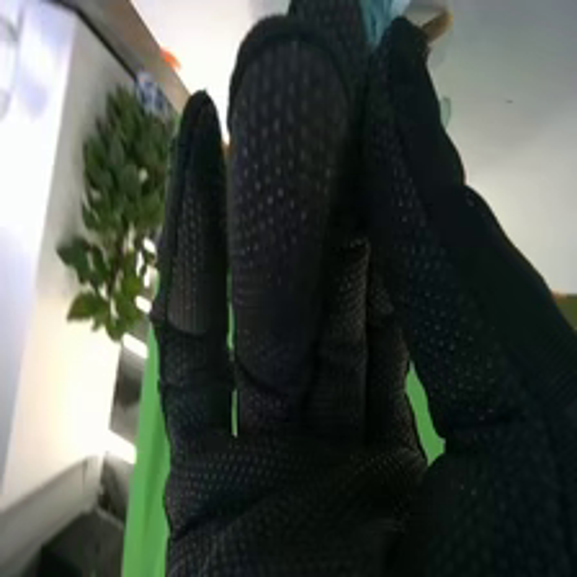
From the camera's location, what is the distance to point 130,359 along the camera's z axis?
3.675 metres

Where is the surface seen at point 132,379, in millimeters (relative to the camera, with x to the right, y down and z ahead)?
(-2039, 676, 3720)

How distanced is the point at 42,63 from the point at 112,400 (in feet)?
7.002

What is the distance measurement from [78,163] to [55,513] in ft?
6.616

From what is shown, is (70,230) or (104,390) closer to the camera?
(70,230)

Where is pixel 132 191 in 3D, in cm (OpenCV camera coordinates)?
(-143.3, -48.1, 261.4)

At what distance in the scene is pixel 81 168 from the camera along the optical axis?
8.373 feet

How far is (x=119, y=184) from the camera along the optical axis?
2588 millimetres

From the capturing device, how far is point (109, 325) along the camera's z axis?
2.728 metres

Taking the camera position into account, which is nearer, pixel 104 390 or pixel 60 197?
pixel 60 197

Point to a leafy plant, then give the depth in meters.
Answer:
[114,194], 2.597 meters

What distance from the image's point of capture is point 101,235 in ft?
8.713

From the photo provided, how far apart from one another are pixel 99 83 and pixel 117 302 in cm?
113.2

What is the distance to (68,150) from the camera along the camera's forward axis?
2.419m

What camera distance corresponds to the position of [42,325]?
2.449 meters

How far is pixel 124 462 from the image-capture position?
3626 mm

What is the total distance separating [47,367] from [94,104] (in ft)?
4.528
